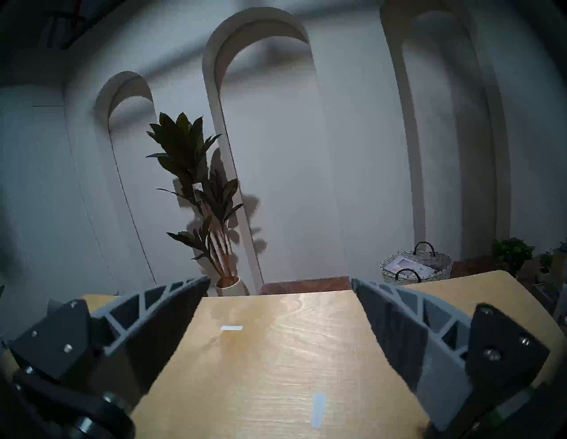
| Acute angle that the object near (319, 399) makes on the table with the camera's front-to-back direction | 14° |
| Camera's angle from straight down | 76° |
